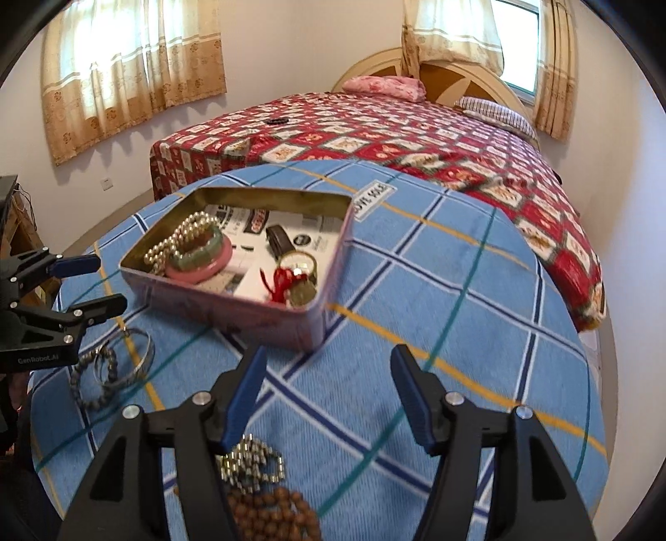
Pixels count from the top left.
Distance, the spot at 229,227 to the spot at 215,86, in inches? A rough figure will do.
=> 84 in
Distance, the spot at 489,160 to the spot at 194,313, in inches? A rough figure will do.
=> 28 in
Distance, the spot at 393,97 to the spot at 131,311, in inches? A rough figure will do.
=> 78 in
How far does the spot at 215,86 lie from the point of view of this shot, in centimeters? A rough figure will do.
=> 149 cm
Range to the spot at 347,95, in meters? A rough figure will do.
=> 1.47 m
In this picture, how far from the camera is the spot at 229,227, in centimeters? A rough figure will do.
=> 28 cm
